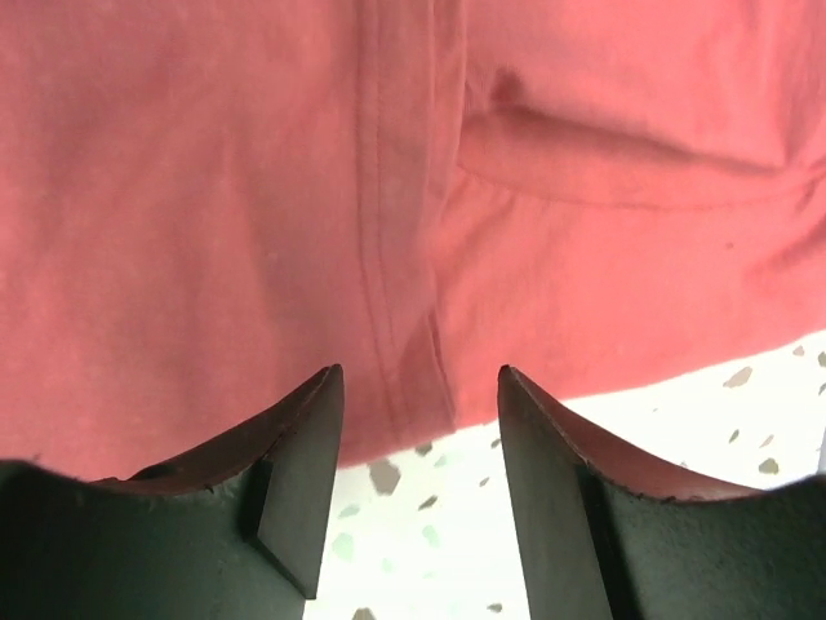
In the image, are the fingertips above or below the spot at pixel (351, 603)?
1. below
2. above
2
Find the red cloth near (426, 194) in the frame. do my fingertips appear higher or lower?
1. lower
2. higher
1
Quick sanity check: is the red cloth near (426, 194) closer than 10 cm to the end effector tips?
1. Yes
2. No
1
